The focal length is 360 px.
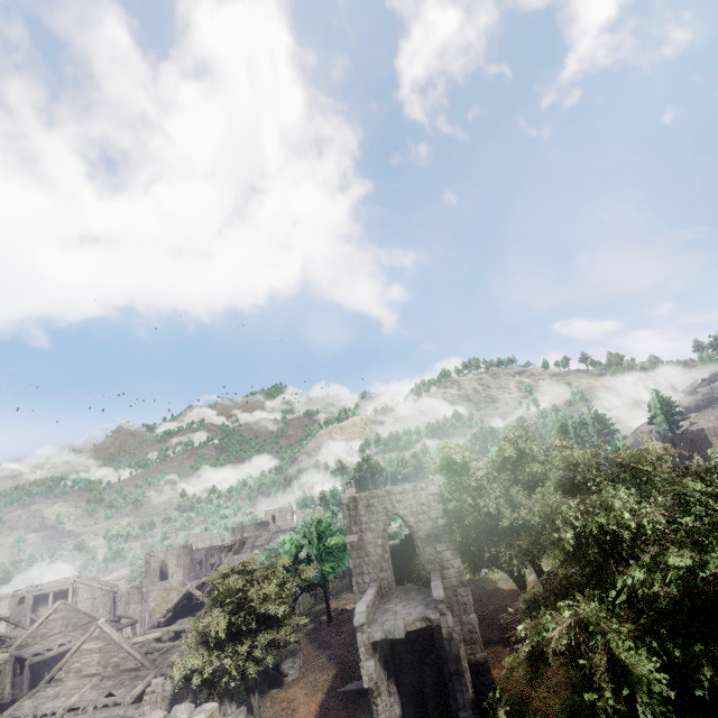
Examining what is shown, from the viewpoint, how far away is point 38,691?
77.9ft

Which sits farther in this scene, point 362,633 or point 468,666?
point 468,666

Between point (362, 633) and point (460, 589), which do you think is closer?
point (362, 633)

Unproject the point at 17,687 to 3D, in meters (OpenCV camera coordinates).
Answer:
(-31.10, 29.88, 32.69)

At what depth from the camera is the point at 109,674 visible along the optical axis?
23453mm

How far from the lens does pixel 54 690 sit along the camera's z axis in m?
23.4

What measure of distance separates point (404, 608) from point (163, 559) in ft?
171

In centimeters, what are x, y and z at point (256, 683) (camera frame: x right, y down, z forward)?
(-555, 1757, 1942)

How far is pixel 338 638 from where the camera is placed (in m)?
26.0

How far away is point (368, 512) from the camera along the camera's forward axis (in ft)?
68.5

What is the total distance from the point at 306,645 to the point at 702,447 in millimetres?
41974

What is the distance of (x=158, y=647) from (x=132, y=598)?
113ft

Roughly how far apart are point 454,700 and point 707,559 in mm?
14350

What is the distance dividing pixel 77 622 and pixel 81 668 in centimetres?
2089

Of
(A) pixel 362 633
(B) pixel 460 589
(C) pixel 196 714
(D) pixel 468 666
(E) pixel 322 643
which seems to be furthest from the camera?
(E) pixel 322 643

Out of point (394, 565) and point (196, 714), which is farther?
point (394, 565)

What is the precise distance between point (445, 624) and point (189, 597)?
102 feet

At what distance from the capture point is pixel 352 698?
19.2 metres

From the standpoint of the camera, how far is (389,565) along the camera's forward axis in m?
19.8

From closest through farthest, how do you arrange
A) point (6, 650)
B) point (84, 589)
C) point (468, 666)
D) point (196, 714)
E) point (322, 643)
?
point (196, 714), point (468, 666), point (322, 643), point (6, 650), point (84, 589)

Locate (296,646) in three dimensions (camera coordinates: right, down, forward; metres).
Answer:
(-4.60, 21.28, 26.55)

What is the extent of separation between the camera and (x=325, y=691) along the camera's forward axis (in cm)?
1995

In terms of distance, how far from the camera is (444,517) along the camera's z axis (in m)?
18.9
